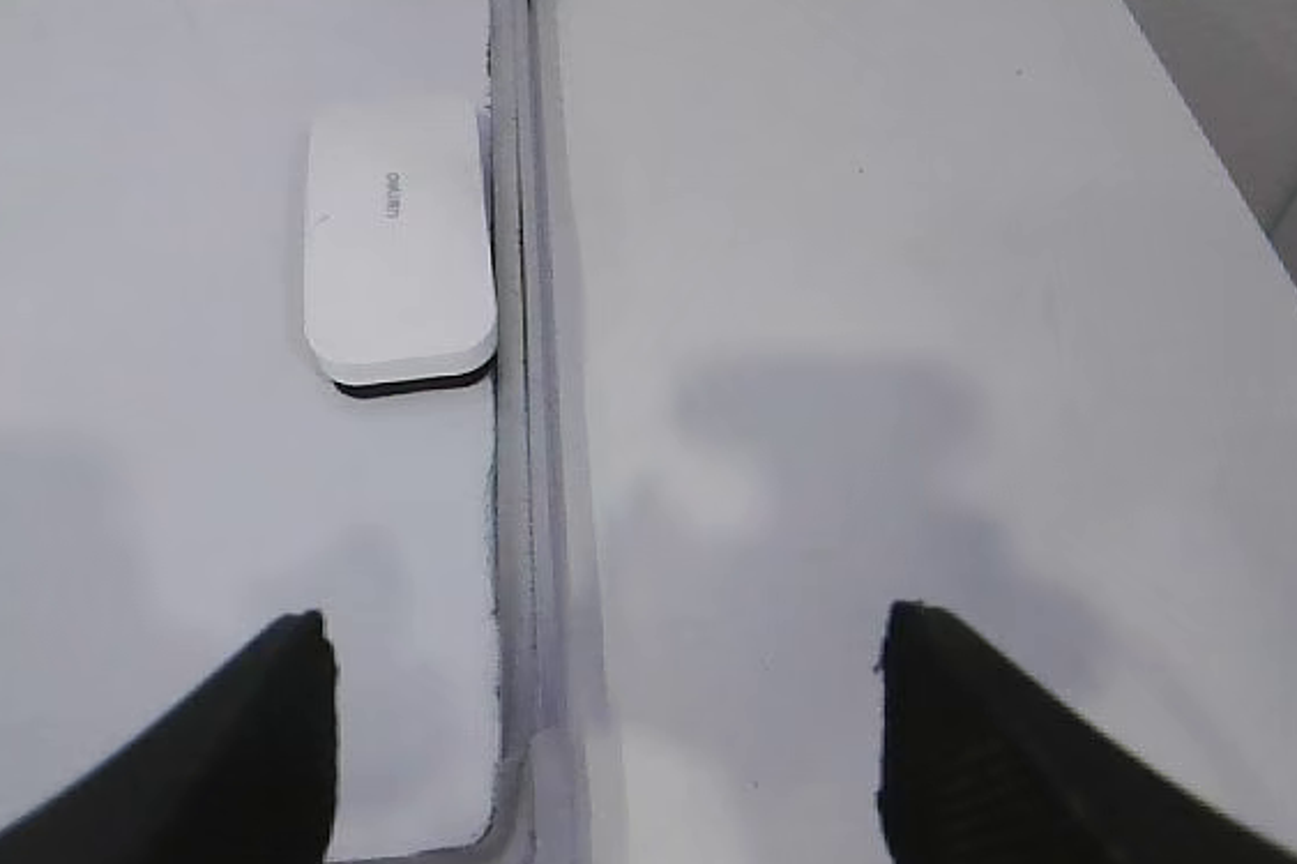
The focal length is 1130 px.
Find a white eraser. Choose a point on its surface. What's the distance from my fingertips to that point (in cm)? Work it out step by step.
Where the fingertips would meet: at (605, 680), depth ~ 12.1 cm
White eraser: at (397, 256), depth ~ 37.1 cm
Forward = object depth - fingertip depth = 37.1 - 12.1 = 25.0 cm
Right of the fingertips ~ -7.1 cm
Down from the fingertips ~ -8.7 cm
Total distance = sqrt(forward**2 + right**2 + down**2) = sqrt(25.0**2 + (-7.1)**2 + (-8.7)**2) = 27.4 cm
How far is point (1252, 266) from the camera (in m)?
0.417
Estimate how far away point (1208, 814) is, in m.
0.081
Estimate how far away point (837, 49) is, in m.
0.496
